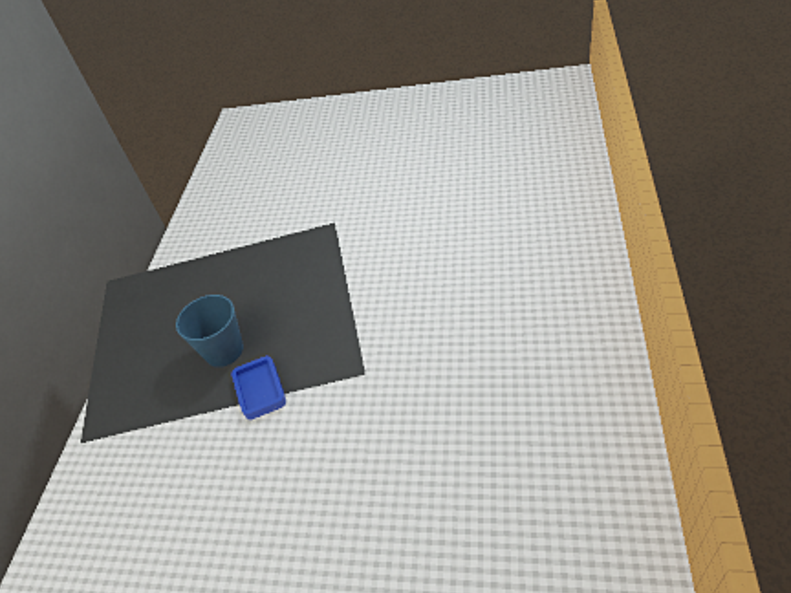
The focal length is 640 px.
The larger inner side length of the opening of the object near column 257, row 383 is 3.0 inches.
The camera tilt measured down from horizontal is 46°.
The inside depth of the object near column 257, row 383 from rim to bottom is 0.4 inches.
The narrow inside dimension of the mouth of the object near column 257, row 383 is 1.9 inches.
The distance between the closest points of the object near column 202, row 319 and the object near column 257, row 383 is 0.9 inches.
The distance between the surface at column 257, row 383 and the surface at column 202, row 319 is 5.4 inches.
